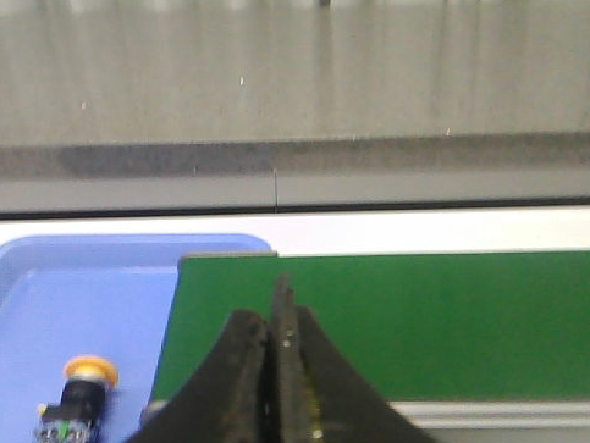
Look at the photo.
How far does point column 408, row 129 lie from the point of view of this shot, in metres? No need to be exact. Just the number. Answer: 0.63
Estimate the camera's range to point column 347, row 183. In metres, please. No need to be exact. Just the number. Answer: 0.64
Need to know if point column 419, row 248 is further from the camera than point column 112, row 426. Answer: yes
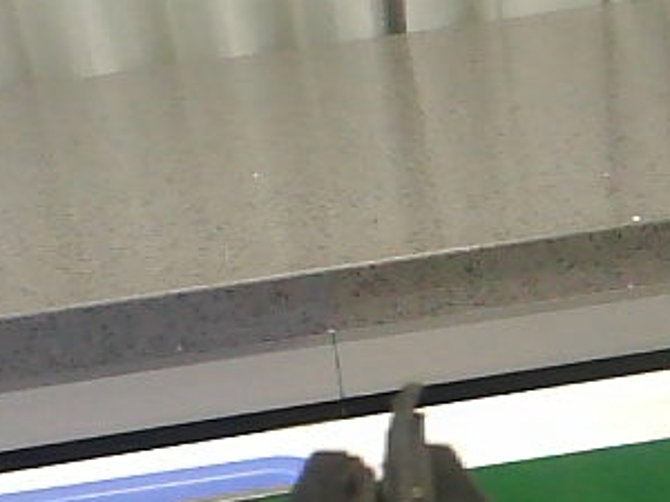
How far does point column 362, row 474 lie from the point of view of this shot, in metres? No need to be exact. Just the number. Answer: 0.11
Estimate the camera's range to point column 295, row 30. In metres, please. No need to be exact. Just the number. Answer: 1.22
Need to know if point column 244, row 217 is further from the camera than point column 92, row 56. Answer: no
